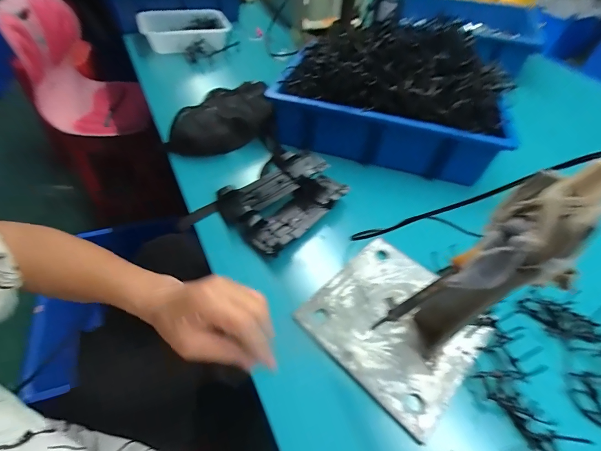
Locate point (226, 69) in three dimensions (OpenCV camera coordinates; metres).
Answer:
(-0.233, -0.494, 0.960)

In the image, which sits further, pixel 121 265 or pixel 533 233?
pixel 121 265

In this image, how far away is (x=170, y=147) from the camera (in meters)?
0.593

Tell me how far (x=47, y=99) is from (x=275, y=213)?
3.130 feet

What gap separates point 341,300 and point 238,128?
15.35 inches

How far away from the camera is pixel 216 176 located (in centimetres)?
66.0

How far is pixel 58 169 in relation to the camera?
1.365 metres

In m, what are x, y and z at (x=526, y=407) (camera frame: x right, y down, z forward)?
(0.251, 0.202, 0.336)

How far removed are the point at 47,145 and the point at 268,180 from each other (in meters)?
1.271

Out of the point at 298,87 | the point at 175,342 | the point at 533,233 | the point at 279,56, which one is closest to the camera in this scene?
the point at 533,233

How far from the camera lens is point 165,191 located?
1.047 metres

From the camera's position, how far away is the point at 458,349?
38.6cm

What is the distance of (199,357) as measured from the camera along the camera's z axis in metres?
0.269

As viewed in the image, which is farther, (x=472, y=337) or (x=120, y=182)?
(x=120, y=182)

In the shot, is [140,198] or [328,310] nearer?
[328,310]

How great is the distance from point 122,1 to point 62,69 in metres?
0.306

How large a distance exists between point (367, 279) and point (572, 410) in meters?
0.268

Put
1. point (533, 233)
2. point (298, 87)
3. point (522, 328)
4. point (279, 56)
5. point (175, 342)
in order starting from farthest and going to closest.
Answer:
point (279, 56) > point (298, 87) > point (522, 328) > point (175, 342) > point (533, 233)

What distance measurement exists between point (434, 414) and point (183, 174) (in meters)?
0.591

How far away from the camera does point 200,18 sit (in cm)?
97.8

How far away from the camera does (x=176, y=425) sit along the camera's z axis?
0.497 metres

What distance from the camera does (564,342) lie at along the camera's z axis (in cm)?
39.6

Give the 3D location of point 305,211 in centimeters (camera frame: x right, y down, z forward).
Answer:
(0.8, -2.4, 50.8)
